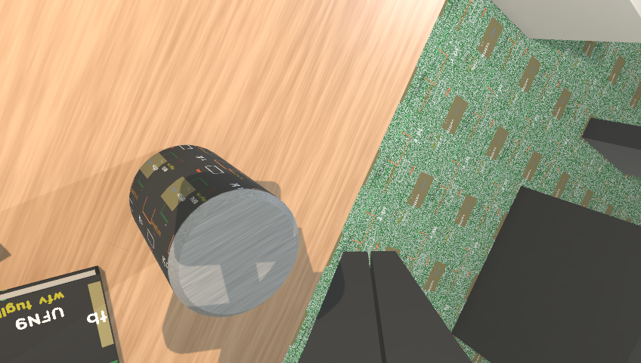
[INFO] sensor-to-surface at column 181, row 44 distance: 0.30m
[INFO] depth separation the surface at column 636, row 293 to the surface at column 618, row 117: 0.69m
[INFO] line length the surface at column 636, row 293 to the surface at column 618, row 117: 1.04m
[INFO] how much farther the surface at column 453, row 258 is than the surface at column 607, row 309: 0.27m
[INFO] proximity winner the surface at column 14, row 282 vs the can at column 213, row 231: The can at column 213, row 231
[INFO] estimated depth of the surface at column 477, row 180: 1.73m
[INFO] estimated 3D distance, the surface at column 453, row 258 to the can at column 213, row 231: 1.70m
